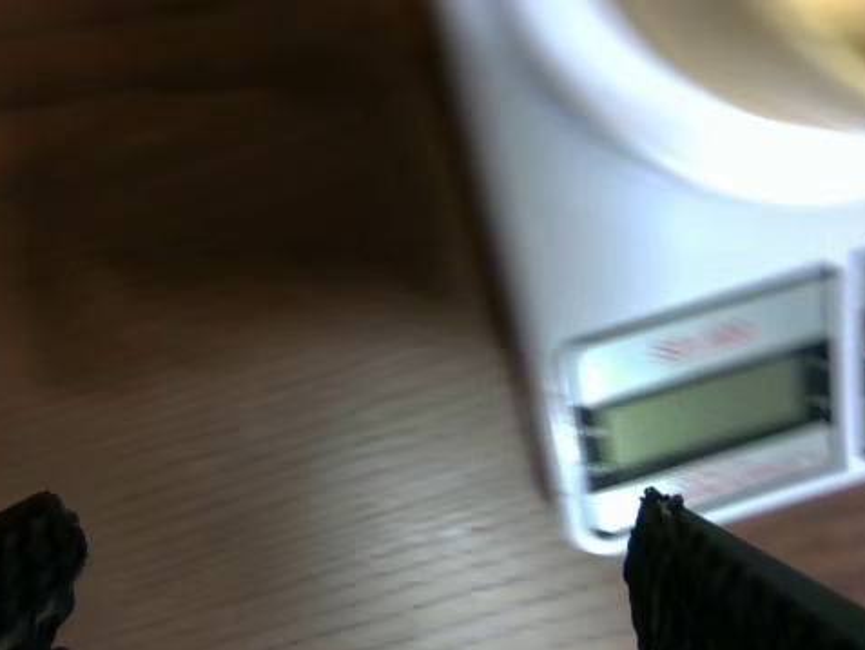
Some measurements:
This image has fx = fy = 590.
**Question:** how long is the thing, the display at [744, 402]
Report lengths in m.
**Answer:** 0.053

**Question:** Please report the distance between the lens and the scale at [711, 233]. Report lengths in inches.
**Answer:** 5.2

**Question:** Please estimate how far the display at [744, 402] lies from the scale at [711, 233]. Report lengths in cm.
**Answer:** 4.4

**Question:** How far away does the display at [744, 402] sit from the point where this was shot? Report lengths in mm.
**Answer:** 144

